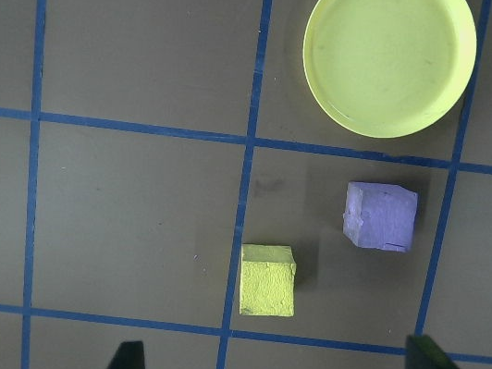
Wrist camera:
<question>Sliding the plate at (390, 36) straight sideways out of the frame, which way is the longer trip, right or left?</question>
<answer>left</answer>
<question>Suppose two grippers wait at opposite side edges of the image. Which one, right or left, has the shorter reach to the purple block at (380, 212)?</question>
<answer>right</answer>
